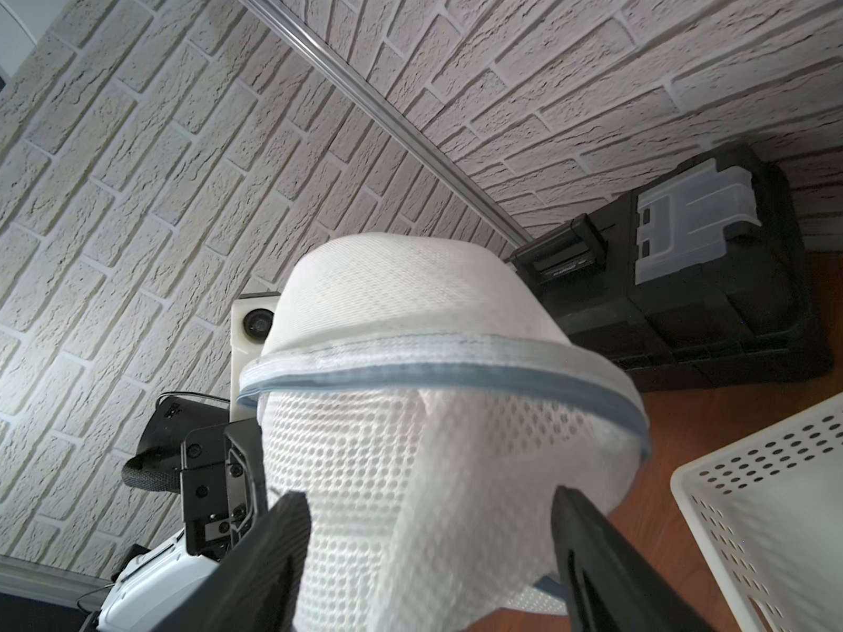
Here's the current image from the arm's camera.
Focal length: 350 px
Question: How should the gripper move sideways to get away from the white perforated basket near (816, 507): to the left or to the right? Return JSON.
Answer: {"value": "left"}

Question: camera frame: the location of the black toolbox near (669, 279) relative to the white perforated basket near (816, 507), as left/right, up/down, forward/back distances? (Unit: inches) Use signs: + is right and down and forward. Return JSON.
Answer: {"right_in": -4.3, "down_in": -7.6, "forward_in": 1.3}

